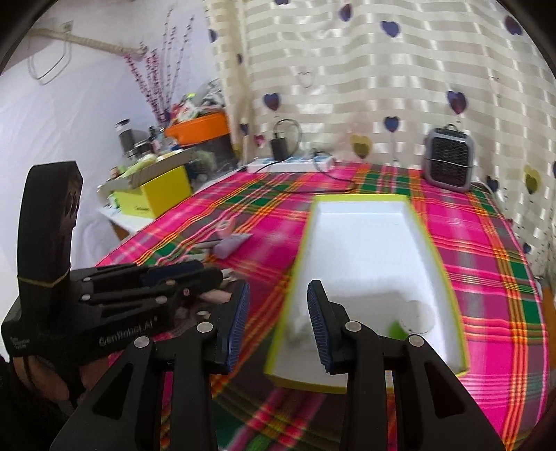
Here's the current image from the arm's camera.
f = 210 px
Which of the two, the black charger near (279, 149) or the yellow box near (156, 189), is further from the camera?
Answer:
My answer is the black charger.
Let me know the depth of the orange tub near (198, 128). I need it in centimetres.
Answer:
The camera is 56.8 cm from the orange tub near (198, 128).
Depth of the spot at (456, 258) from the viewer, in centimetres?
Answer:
I'd estimate 20.2 cm.
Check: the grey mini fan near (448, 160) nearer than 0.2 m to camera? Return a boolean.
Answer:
false
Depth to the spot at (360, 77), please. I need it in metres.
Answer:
Somewhere near 0.411 m.
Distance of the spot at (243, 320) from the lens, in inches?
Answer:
Somewhere near 3.7 in.
